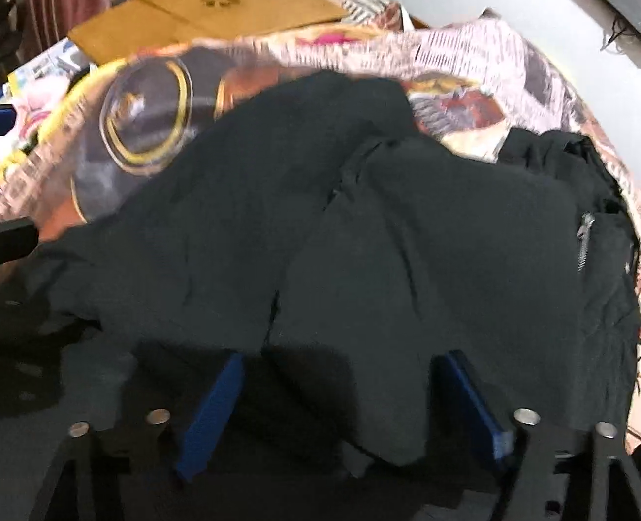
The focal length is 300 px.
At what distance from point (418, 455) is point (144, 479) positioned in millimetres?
94

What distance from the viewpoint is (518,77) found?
0.989ft

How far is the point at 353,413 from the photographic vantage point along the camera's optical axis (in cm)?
9.8

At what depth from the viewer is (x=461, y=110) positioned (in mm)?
286

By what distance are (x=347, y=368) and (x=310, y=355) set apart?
0.014 meters

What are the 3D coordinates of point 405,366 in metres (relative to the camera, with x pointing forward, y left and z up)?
(0.109, -0.032, -0.041)

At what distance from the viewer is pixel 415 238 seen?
0.136 metres

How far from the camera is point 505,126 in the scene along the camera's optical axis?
0.291 m

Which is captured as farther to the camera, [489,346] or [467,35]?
[467,35]

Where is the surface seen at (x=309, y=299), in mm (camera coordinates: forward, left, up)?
(117, 4, -15)

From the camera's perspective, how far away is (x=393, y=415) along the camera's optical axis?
0.099 meters

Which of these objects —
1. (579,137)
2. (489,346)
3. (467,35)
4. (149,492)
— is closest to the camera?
(149,492)

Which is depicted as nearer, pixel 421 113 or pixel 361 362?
pixel 361 362

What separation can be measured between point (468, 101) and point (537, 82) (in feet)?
0.581

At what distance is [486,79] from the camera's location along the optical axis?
293 mm

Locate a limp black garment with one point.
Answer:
[400, 227]

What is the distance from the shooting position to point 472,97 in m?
0.291

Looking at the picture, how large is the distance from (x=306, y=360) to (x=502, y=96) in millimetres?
387
